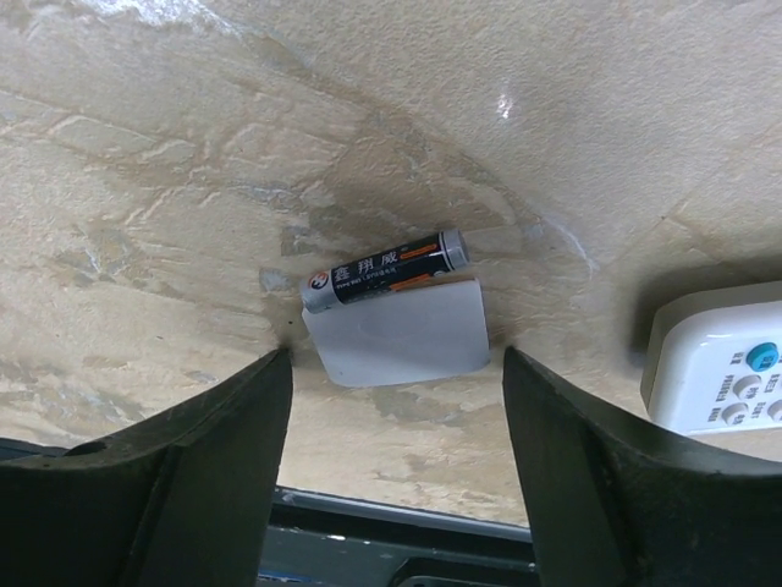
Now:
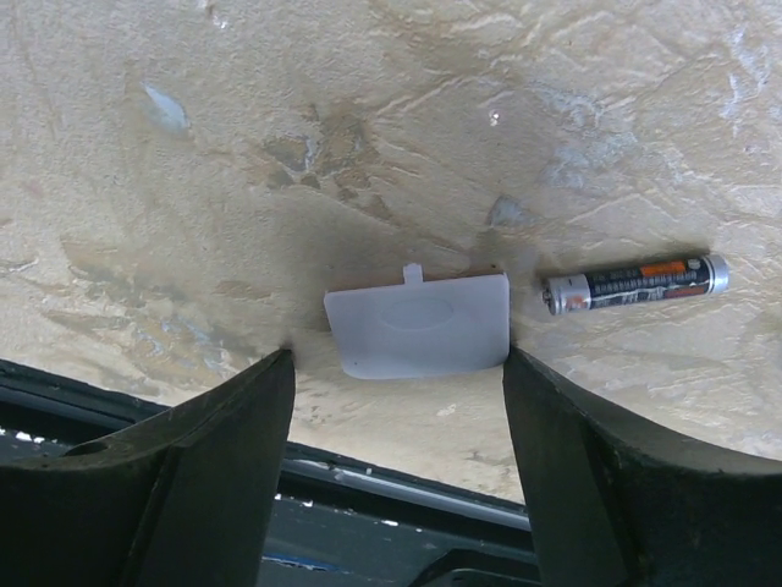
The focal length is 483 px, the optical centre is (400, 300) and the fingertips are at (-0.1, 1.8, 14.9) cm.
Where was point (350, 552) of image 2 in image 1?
[315, 564]
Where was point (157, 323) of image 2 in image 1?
[54, 392]
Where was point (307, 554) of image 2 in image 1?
[277, 568]
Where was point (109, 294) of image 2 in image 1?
[7, 375]
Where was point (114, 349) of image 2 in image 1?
[34, 415]
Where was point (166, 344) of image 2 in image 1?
[70, 407]
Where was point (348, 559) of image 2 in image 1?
[317, 571]
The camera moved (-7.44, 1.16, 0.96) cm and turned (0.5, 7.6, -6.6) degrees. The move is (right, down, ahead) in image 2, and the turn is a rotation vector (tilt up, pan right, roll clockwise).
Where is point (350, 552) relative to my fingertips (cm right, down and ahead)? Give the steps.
Same point in image 1: (315, 564)
Lens distortion: small
Corrected for the turn = (315, 564) rotated by (-0.5, -7.6, 6.6) degrees = (215, 564)
Parallax in x = 215 - 350 = -135 px
Pixels from centre = 215 - 400 = -185 px
Depth = (focal length × move right - pixels from centre × move ahead) / parallax = (483 × (-7.44) - (-185) × 0.96) / (-135) = (-3593.52 - (-177.6)) / (-135) = -3415.92 / (-135) = 25.3 cm
Right of the camera = (x - centre x) × depth / focal length = (350 - 400) × 25.3 / 483 = -2.6 cm
Down from the camera = (y - centre y) × depth / focal length = (552 - 300) × 25.3 / 483 = 13.2 cm
Offset = (right, down, depth) - fingertips = (-2.6, 13.2, 25.3) - (-0.1, 1.8, 14.9) = (-2.5, 11.4, 10.4) cm
Between the fingers? no
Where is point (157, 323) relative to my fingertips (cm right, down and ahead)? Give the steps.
Same point in image 1: (54, 392)
Lens distortion: small
Corrected for the turn = (54, 392) rotated by (-0.5, -7.6, 6.6) degrees = (-64, 358)
Parallax in x = -64 - 157 = -221 px
Pixels from centre = -64 - 400 = -464 px
Depth = (focal length × move right - pixels from centre × move ahead) / parallax = (483 × (-7.44) - (-464) × 0.96) / (-221) = (-3593.52 - (-445.44)) / (-221) = -3148.08 / (-221) = 14.2 cm
Right of the camera = (x - centre x) × depth / focal length = (157 - 400) × 14.2 / 483 = -7.1 cm
Down from the camera = (y - centre y) × depth / focal length = (323 - 300) × 14.2 / 483 = 0.7 cm
Offset = (right, down, depth) - fingertips = (-7.1, 0.7, 14.2) - (-0.1, 1.8, 14.9) = (-7.0, -1.1, -0.7) cm
Between the fingers? no
